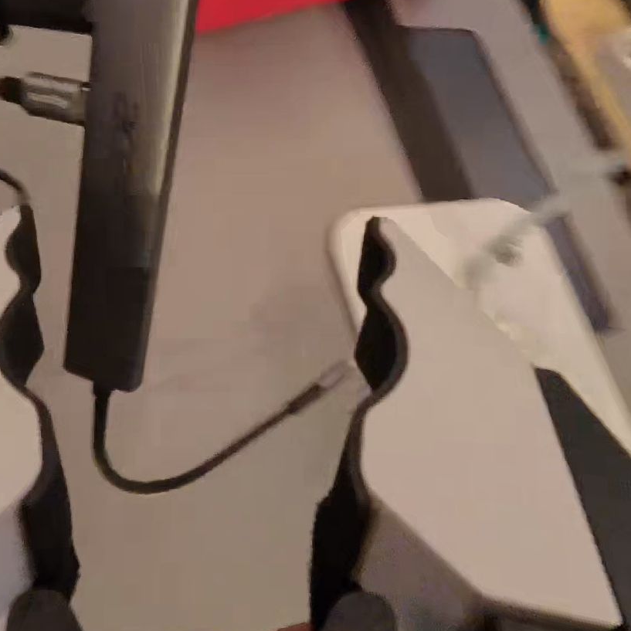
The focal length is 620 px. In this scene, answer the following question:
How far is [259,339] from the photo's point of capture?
330mm

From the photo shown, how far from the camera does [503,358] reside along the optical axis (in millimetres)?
98

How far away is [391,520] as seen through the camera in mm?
72

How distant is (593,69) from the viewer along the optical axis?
25.9 cm

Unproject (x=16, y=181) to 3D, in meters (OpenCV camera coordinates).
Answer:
(-0.153, -0.069, 0.292)

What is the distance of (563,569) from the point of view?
71 millimetres

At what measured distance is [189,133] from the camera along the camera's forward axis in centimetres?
35.2

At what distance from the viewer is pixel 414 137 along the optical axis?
1.437 feet

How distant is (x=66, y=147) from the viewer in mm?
311

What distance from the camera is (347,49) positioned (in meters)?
0.44
